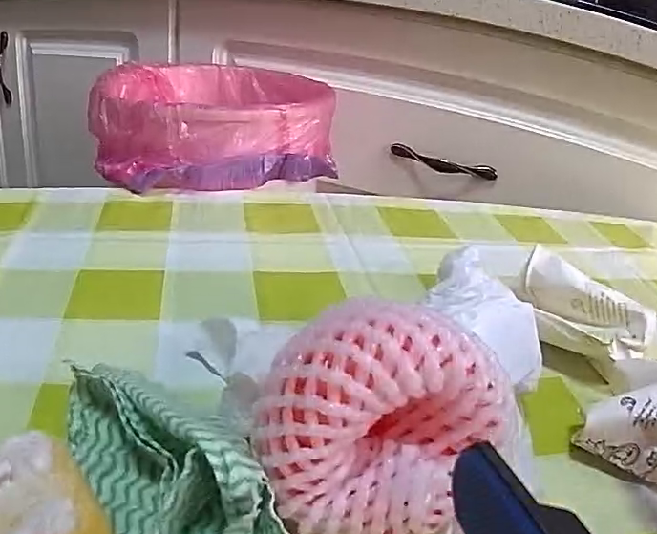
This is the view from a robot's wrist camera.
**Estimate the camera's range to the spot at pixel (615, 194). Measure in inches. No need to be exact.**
~24 inches.

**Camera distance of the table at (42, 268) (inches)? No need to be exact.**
~14 inches.

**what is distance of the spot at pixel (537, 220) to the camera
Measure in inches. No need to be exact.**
~21 inches.

